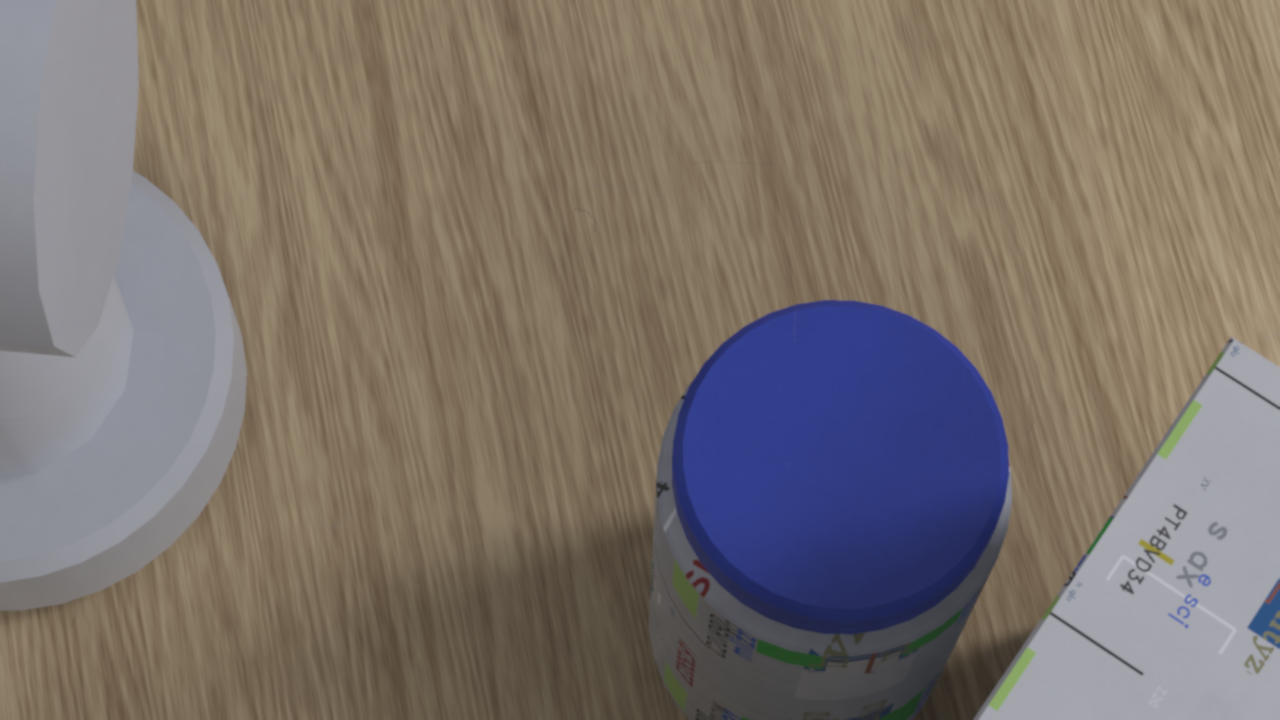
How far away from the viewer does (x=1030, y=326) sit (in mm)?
742

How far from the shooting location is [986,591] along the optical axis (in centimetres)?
71.8

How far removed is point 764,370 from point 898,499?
0.127 ft

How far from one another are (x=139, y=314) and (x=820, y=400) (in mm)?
203

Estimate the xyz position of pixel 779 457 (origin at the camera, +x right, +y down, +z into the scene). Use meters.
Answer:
(0.029, 0.020, 0.579)

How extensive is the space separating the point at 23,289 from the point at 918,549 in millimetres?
185

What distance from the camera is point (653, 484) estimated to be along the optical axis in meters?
0.727

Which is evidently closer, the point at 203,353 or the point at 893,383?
the point at 893,383

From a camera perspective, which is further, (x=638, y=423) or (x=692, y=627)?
(x=638, y=423)

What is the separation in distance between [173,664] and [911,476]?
22.4cm

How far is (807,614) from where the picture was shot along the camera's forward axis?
569 millimetres

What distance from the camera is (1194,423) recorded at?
510 mm

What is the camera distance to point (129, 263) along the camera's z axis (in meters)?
0.708

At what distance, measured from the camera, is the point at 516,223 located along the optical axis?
29.54 inches

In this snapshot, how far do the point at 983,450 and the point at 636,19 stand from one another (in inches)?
9.16

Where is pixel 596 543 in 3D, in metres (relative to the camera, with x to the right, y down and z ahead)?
(-0.011, 0.047, 0.721)

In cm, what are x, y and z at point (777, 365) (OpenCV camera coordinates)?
(2.8, 0.1, 58.5)

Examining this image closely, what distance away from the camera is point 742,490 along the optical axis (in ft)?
1.890

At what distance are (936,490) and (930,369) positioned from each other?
0.026m

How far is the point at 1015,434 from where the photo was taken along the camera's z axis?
2.402ft

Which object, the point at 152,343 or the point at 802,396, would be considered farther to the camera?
the point at 152,343
